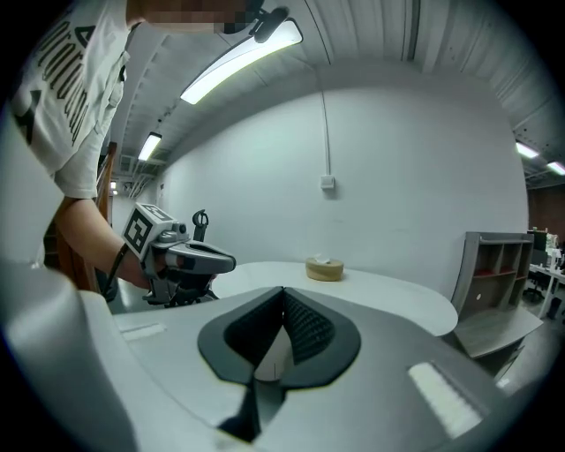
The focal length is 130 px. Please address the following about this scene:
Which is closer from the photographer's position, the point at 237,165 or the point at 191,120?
the point at 237,165

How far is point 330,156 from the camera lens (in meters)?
0.878

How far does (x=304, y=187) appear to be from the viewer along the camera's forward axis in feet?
3.185

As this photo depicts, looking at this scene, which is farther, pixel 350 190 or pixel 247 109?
pixel 247 109

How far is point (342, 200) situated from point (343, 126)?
56.9 cm

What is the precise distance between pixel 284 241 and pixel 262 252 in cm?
24.4

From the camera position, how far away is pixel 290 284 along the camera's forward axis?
2.172ft

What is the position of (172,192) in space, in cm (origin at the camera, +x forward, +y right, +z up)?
(207.0, -214.8, 55.6)

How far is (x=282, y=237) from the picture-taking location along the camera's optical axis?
3.478 feet

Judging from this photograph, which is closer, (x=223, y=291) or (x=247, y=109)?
(x=223, y=291)

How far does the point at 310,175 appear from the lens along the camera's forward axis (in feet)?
3.114

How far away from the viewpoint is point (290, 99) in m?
1.000

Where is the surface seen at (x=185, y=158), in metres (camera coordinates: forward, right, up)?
(1.848, -1.705, 1.091)

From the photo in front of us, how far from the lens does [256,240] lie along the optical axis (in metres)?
1.173

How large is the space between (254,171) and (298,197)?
508mm

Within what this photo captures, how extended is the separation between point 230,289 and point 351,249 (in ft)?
2.517

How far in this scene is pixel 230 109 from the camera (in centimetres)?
136.2

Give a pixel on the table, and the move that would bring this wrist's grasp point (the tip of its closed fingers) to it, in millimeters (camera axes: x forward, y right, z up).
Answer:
(388, 296), offset (372, 487, -291)
